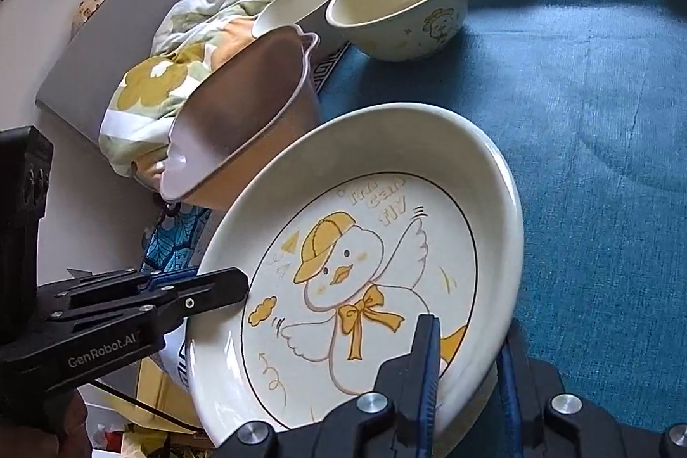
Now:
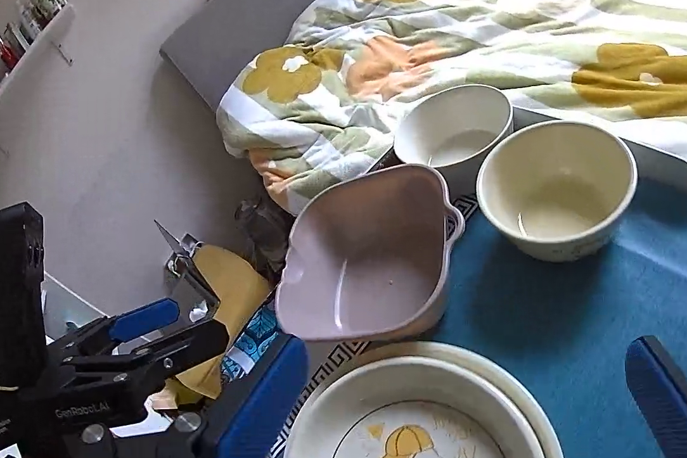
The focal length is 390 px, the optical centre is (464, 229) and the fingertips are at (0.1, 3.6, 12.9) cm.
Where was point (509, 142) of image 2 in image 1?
out of view
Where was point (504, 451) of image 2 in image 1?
[441, 183]
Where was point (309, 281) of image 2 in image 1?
[195, 166]
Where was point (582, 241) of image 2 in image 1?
[425, 11]
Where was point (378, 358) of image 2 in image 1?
[276, 154]
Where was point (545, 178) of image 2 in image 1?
[390, 2]
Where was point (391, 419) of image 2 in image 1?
[305, 222]
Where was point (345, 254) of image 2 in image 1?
[229, 142]
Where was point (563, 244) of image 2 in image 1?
[410, 17]
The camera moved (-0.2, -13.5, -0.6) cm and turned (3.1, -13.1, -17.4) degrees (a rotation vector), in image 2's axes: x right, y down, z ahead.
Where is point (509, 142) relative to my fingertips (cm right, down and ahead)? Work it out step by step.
Match in image 1: out of view, so can't triangulate
Depth by eye ≈ 30.0 cm
Right of the camera ≈ 3.6 cm
Down from the camera ≈ -6.8 cm
Offset = (right, down, depth) - fingertips = (3.6, -6.8, 30.0) - (0.1, 3.6, 12.9) = (3.5, -10.4, 17.1) cm
Would closing now pinch that exact spot? no
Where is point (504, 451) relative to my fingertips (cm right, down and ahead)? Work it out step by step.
Match in image 1: (441, 183)
Lens distortion: too large to triangulate
Depth by eye ≈ 20.3 cm
Right of the camera ≈ 2.3 cm
Down from the camera ≈ 13.2 cm
Offset = (right, down, depth) - fingertips = (2.3, 13.2, 20.3) - (0.1, 3.6, 12.9) = (2.2, 9.6, 7.4) cm
Would closing now pinch that exact spot? no
